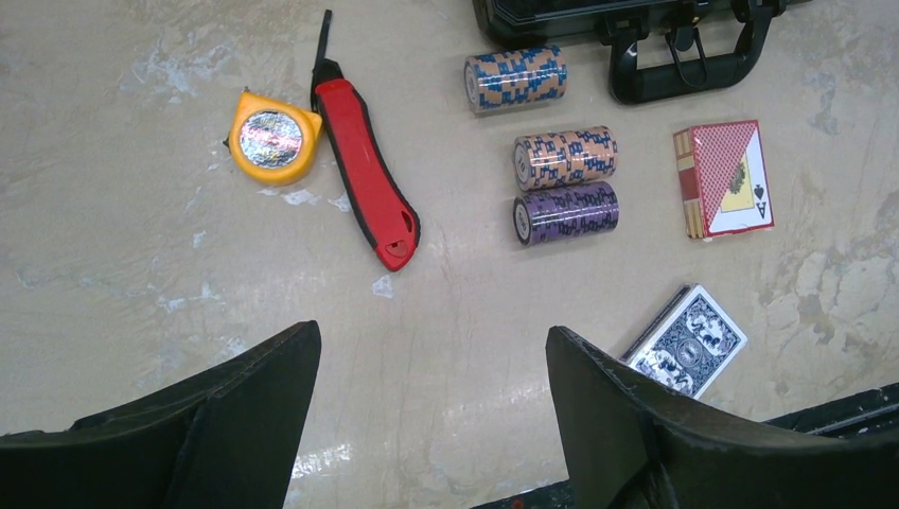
Prompt: check: width of the yellow tape measure at 276,129 < 0.023 meters? Yes or no?
Response: no

Prompt: Judging from the image, how far is the blue card deck at 691,341 from the red utility knife at 382,209? Tell me briefly.
Response: Straight line: 0.263 meters.

Prompt: From the camera, how far is the blue card deck at 691,341? Tell me briefly.
Response: 0.362 meters.

